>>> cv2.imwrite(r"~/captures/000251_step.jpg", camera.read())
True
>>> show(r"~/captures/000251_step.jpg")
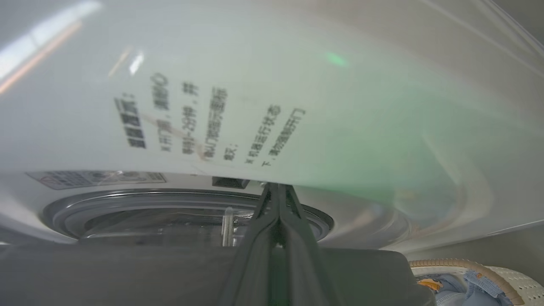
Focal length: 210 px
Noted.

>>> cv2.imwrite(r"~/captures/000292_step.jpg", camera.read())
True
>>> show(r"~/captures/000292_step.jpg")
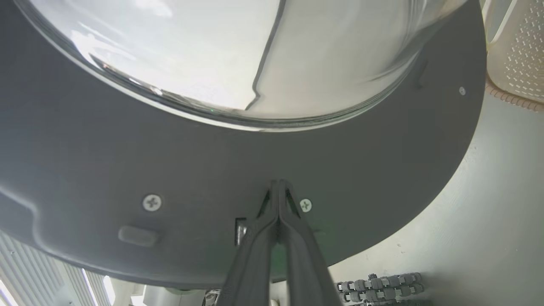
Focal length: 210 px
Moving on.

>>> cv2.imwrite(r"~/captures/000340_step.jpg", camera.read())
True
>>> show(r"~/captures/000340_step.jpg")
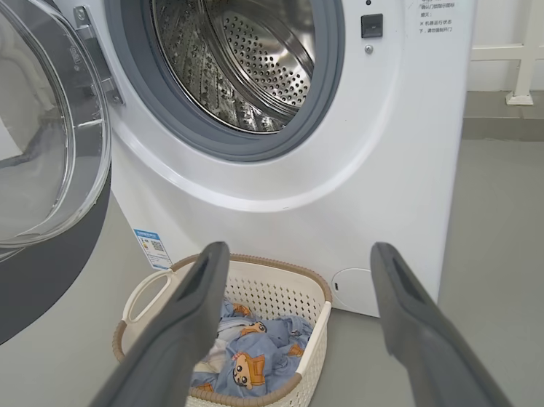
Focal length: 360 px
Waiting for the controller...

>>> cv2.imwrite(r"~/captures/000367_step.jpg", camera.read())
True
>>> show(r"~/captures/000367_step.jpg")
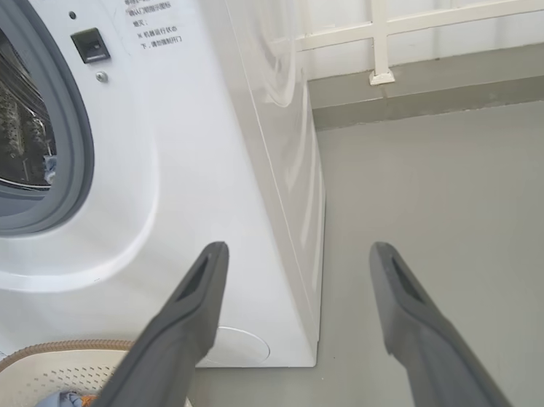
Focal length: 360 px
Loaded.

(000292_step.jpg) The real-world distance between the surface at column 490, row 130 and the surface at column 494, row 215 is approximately 144 mm.
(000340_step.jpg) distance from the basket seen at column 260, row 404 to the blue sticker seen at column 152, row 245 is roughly 441 mm
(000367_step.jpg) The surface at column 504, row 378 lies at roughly 421 mm from the camera.
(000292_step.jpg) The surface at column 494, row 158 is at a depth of 340 mm.
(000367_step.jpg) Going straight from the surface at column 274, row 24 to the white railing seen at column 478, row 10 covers 760 mm.
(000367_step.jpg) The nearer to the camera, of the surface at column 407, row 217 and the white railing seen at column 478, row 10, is the surface at column 407, row 217.
